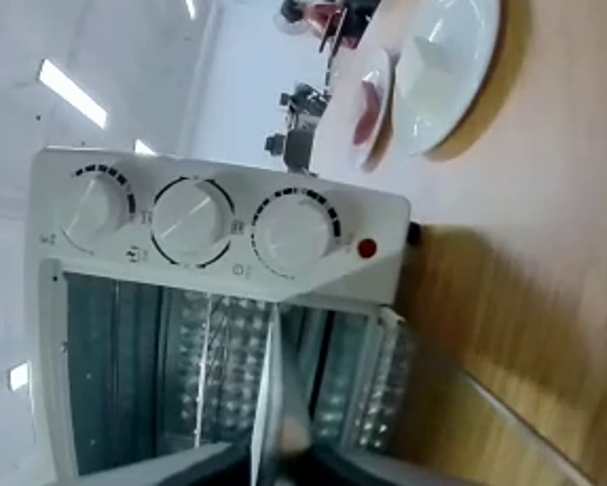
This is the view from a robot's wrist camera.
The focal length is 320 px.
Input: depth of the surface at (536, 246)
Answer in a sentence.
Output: The depth is 0.128m.
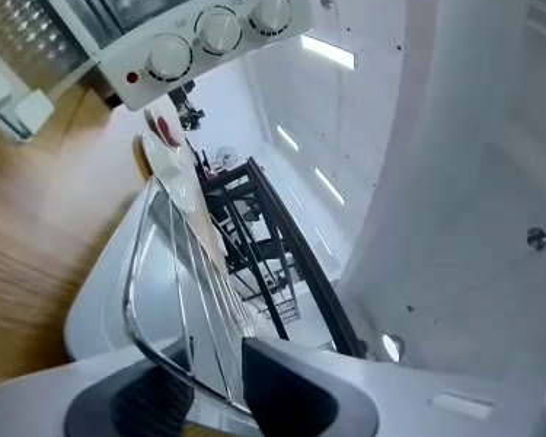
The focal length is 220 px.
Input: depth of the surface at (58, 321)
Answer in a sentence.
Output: The depth is 0.064m.
